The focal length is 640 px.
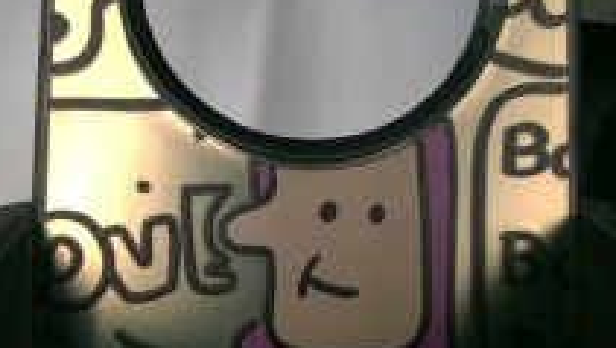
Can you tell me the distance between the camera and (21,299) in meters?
0.078

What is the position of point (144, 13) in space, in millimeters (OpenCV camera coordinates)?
(-22, -22, 85)

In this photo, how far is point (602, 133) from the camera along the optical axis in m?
0.322

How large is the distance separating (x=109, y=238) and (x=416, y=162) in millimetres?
41

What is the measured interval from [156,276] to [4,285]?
1.9 centimetres

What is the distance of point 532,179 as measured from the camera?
0.087 m

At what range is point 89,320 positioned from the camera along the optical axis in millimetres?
80

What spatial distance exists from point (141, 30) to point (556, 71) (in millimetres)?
56

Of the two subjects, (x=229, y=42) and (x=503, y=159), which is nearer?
(x=503, y=159)

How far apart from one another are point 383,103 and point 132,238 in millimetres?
151

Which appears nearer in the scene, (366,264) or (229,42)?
(366,264)

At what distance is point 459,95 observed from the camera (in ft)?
0.286

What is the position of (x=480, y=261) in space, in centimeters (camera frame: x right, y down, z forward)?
(2.2, 1.2, 8.5)

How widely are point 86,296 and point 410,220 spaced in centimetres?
4.4

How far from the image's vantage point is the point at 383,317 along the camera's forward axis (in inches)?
3.28

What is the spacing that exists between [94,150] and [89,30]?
16 mm

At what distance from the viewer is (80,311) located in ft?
0.262

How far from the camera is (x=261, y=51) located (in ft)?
0.741

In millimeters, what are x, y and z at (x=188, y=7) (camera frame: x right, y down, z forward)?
(-44, -61, 231)

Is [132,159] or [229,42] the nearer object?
[132,159]

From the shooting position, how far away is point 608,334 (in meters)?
0.081
